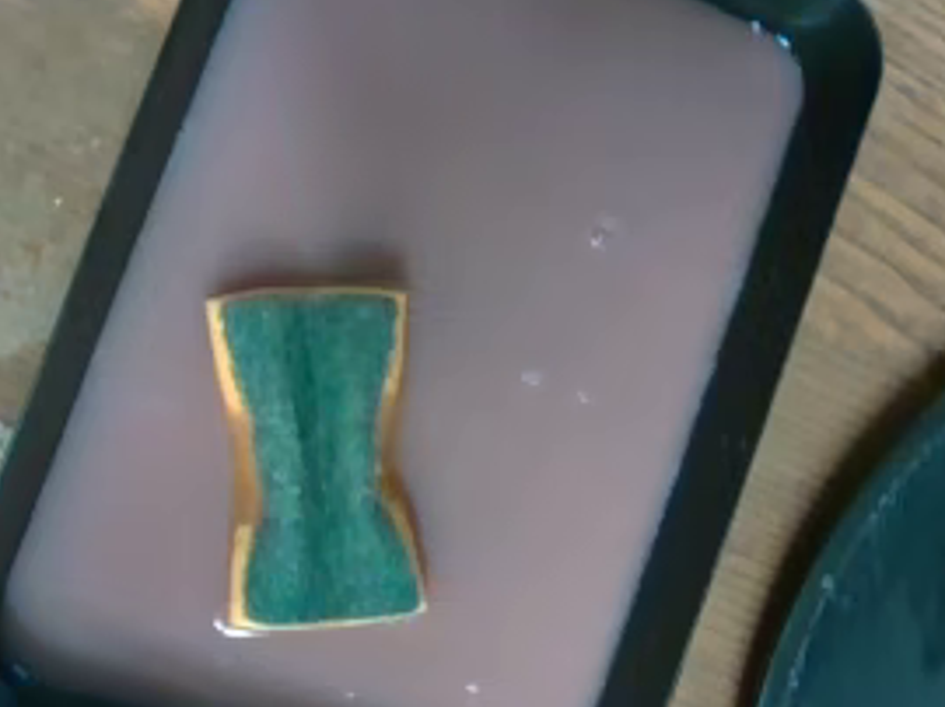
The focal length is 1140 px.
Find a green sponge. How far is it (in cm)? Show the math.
Pixel: (309, 344)
Edge pixels: (305, 288), (327, 623)
Apparent size = sqrt((327 - 305)^2 + (623 - 288)^2) = 336 px
True size: about 9.1 cm
Distance = focal length * true size / apparent size = 1140 * 9.1 / 336 = 30.9 cm
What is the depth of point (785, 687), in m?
0.360
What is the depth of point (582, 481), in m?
0.349
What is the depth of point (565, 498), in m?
0.348
